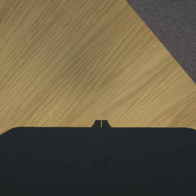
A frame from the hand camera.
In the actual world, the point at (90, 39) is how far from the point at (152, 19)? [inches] 38.4
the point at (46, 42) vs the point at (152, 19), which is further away point at (152, 19)
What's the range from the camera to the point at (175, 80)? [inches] 7.2
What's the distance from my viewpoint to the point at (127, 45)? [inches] 6.9
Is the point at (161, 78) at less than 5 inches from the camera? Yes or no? no
